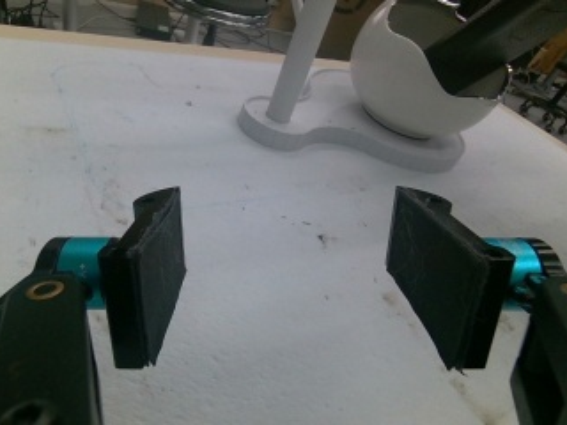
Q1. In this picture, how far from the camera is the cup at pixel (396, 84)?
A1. About 32.2 cm.

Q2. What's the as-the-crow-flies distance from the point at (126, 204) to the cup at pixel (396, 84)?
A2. About 23.6 cm.

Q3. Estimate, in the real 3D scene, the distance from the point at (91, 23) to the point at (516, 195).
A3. About 208.9 cm.

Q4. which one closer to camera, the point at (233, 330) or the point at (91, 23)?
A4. The point at (233, 330).

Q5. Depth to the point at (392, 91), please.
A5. About 32.6 cm.

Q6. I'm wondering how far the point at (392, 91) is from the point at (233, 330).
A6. About 24.6 cm.

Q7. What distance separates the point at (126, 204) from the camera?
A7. About 20.2 cm.

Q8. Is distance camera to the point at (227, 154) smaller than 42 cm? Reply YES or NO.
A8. YES.

